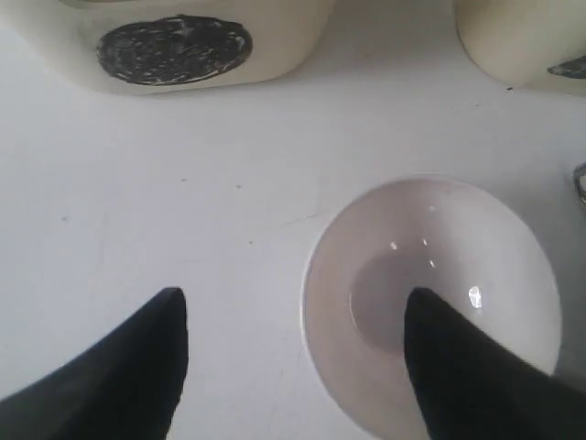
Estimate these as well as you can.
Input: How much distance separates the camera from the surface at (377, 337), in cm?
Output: About 23.8cm from the camera.
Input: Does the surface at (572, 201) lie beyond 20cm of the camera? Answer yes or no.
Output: Yes.
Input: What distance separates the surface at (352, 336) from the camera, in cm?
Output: Estimated at 23.7cm.
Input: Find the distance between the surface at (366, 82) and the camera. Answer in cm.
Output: 27.0cm or so.
